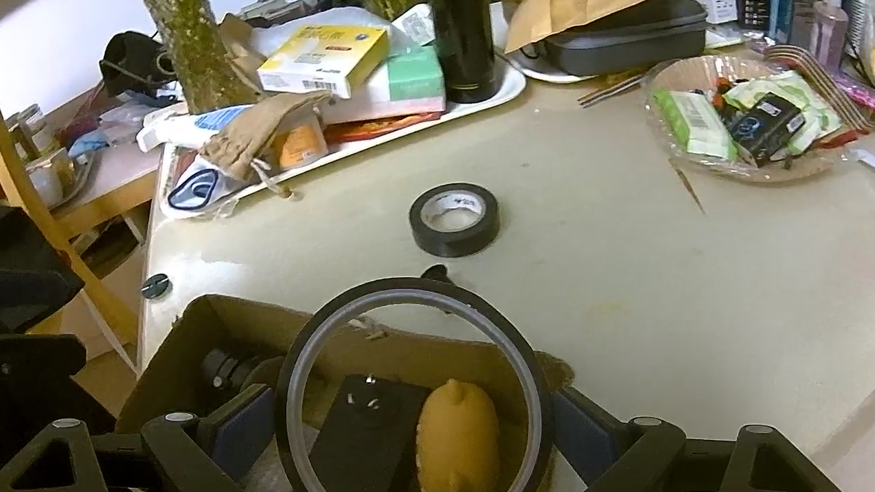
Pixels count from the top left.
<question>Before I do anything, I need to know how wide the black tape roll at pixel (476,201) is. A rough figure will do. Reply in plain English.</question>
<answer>The estimated width of the black tape roll at pixel (476,201) is 7 cm.</answer>
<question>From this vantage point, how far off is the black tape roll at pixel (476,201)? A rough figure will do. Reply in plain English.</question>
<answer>The black tape roll at pixel (476,201) lies at roughly 43 cm from the camera.</answer>
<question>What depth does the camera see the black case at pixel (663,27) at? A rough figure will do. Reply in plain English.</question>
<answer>The depth of the black case at pixel (663,27) is 48 cm.</answer>
